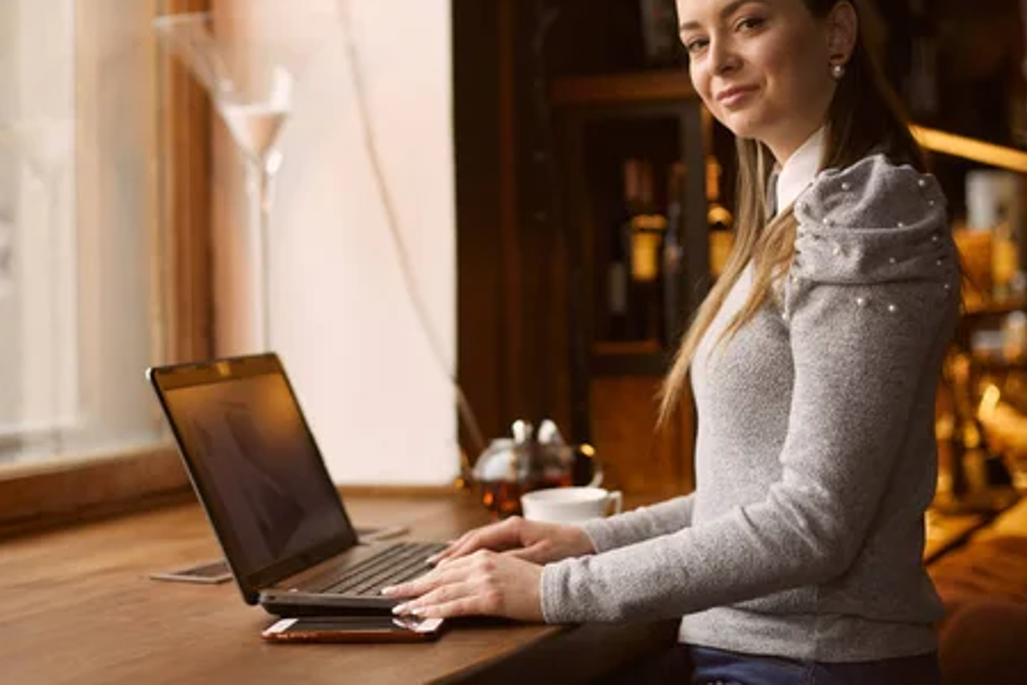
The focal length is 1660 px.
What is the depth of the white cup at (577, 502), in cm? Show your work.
Opposite edges: (521, 505), (621, 505)
Real span ≈ 11.6 cm
Apparent span = 621 - 521 = 100 px
Depth = focal length · real span / apparent span = 1660 · 11.6 / 100 = 192.6 cm
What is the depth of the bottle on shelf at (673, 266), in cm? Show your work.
Opposite edges: (672, 164), (672, 349)
Real span ≈ 35.7 cm
Apparent span = 349 - 164 = 185 px
Depth = focal length · real span / apparent span = 1660 · 35.7 / 185 = 320.3 cm
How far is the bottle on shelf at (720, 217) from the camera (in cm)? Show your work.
Opposite edges: (714, 155), (718, 276)
Real span ≈ 23.6 cm
Apparent span = √((718 - 714)² + (276 - 155)²) = 121 px
Depth = focal length · real span / apparent span = 1660 · 23.6 / 121 = 323.8 cm
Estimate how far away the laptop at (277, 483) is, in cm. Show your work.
Opposite edges: (162, 366), (380, 615)
Real span ≈ 35.7 cm
Apparent span = √((380 - 162)² + (615 - 366)²) = 331 px
Depth = focal length · real span / apparent span = 1660 · 35.7 / 331 = 179.0 cm
